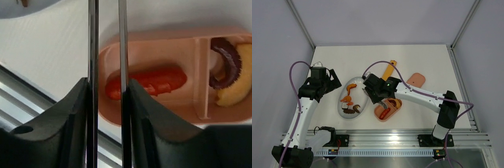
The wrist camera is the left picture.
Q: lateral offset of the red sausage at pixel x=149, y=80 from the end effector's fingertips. Right 44 mm.
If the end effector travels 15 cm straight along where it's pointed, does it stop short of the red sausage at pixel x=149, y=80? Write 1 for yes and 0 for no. 0
